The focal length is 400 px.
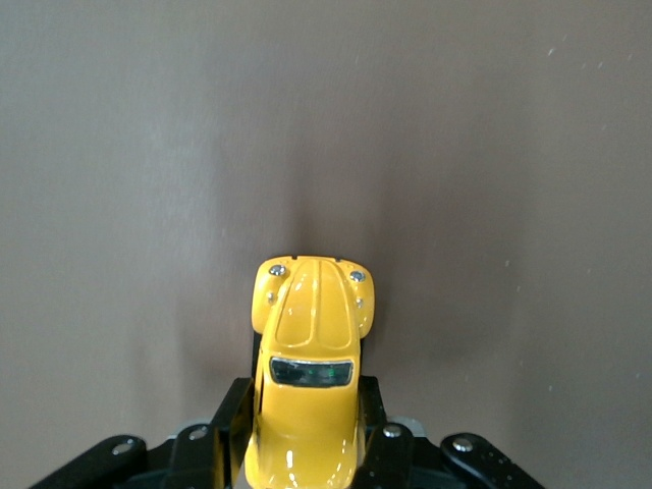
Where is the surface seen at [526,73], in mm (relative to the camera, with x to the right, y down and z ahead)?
(83, -74, 165)

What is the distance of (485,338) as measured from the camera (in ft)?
0.59

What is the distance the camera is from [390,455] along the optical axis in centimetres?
10.3

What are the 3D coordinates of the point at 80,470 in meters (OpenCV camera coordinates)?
(-0.063, 0.056, 0.099)

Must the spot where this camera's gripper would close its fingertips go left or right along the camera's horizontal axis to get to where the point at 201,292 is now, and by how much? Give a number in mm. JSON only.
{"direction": "left", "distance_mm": 43}

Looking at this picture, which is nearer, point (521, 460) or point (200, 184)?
point (200, 184)

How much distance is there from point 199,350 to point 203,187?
68 mm

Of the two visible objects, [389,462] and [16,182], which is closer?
[389,462]

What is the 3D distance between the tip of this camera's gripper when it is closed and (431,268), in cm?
7.7

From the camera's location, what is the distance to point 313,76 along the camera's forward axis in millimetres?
157

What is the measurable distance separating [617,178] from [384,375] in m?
0.14

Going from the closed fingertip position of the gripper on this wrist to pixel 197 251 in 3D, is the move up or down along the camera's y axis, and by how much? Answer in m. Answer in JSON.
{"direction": "up", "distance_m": 0.061}

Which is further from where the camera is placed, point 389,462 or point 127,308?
point 127,308

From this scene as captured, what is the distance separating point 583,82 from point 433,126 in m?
0.07

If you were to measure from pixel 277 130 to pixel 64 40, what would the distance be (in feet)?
0.28

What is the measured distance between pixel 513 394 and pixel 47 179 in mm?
221

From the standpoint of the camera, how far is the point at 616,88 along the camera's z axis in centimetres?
17.0

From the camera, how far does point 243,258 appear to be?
0.16m

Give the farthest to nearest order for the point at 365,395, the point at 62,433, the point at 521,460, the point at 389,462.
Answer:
1. the point at 521,460
2. the point at 62,433
3. the point at 365,395
4. the point at 389,462

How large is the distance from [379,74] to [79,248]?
0.14 meters

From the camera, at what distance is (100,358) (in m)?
0.16

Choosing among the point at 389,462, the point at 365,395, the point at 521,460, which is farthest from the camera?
the point at 521,460

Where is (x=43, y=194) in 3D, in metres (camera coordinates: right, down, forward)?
(-0.112, -0.021, 0.153)

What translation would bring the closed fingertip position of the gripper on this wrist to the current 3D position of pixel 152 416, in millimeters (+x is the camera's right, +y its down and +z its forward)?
(-66, 10, 4)

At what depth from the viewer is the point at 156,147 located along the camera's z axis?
0.15 meters

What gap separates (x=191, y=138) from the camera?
0.15 meters

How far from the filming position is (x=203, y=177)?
15.8cm
